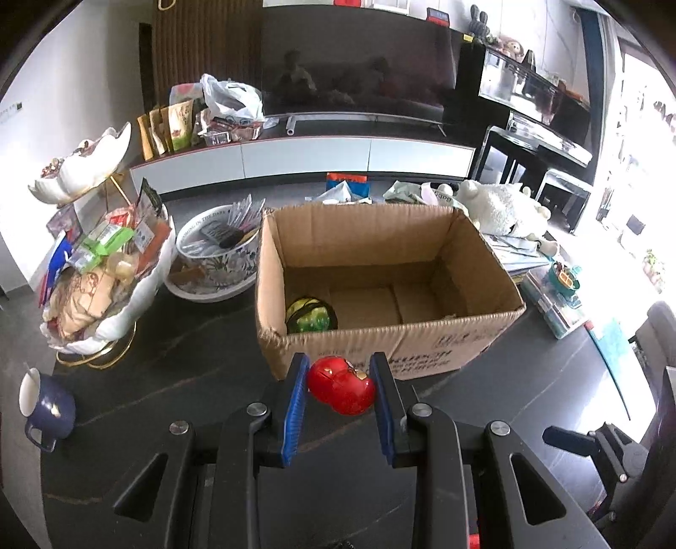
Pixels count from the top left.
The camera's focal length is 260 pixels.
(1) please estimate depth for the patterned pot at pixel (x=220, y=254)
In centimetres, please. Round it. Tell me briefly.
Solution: The z-distance from the camera to the patterned pot at pixel (x=220, y=254) is 34 centimetres.
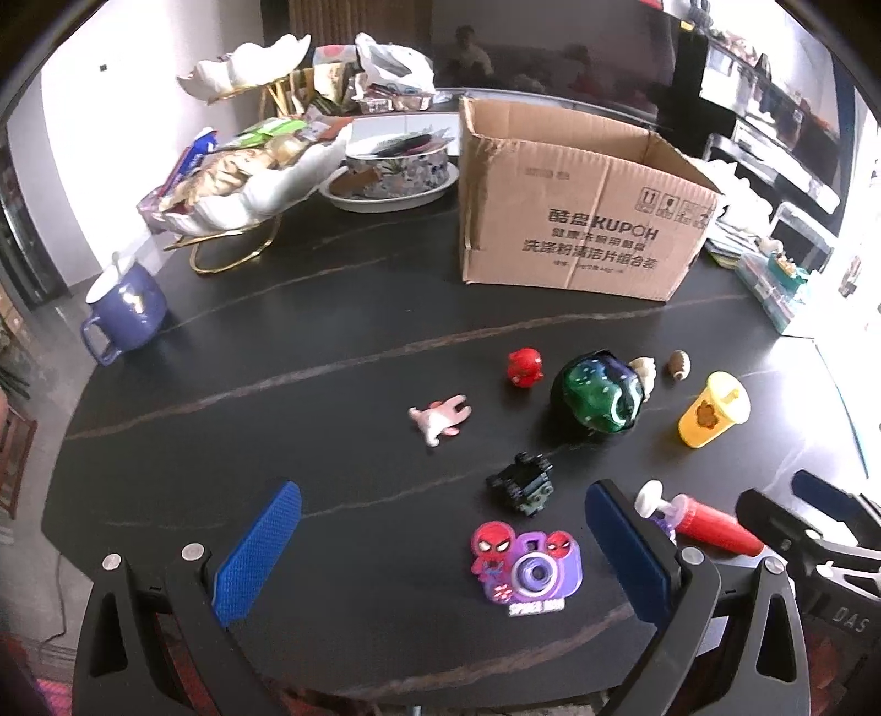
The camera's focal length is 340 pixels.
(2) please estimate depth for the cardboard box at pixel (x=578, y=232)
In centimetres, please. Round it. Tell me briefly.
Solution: The z-distance from the camera to the cardboard box at pixel (x=578, y=232) is 25 centimetres.
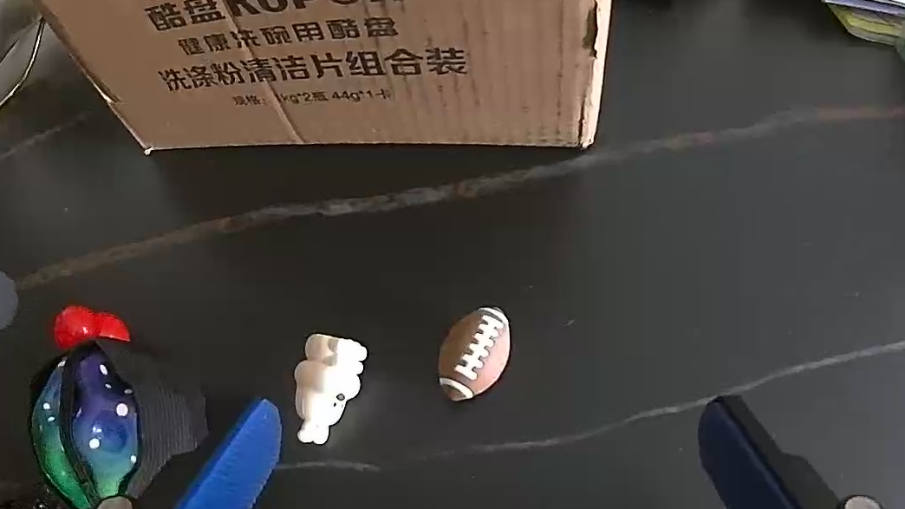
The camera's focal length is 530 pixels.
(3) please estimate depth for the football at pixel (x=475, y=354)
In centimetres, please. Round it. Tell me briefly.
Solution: The z-distance from the camera to the football at pixel (x=475, y=354) is 16 centimetres.
